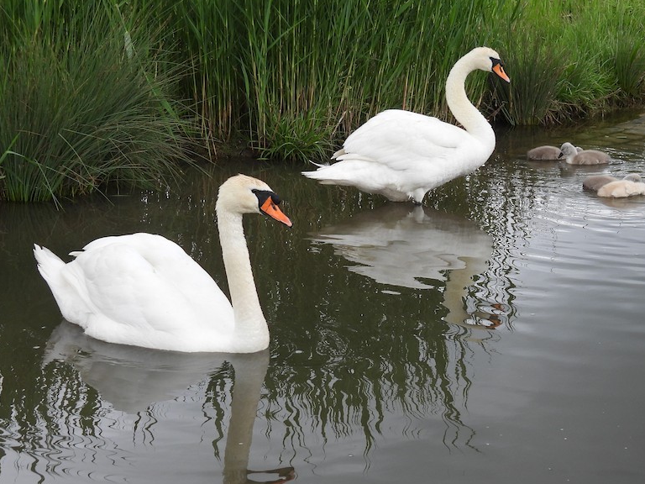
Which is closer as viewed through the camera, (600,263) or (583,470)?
(583,470)

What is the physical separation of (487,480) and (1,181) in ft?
17.4

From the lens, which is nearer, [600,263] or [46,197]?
[600,263]

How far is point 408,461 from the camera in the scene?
419 cm

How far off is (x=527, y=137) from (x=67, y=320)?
20.2ft

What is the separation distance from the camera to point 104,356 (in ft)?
17.7

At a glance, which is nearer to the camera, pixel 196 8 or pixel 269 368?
pixel 269 368

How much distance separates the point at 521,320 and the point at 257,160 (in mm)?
4445

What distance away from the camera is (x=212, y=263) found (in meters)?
6.90

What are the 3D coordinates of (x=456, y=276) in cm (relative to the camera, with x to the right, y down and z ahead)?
(81, 21, 658)

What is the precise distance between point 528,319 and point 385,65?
14.7ft

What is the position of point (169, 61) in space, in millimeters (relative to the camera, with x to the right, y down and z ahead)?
(-1253, -1476, 8996)

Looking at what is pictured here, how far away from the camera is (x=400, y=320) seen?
5783mm

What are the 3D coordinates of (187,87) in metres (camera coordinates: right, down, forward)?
(-1.16, -1.33, 9.49)

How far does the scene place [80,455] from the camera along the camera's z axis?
433 centimetres

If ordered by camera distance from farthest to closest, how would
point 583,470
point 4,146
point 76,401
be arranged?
1. point 4,146
2. point 76,401
3. point 583,470

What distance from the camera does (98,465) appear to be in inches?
166

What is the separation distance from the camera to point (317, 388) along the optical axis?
4.88 meters

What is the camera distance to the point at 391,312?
5.91 meters

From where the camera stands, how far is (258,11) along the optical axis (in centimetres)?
899

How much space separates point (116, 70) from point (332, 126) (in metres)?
2.17

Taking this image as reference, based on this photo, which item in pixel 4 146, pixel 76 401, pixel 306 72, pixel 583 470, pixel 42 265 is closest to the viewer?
pixel 583 470

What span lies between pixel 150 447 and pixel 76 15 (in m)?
4.74
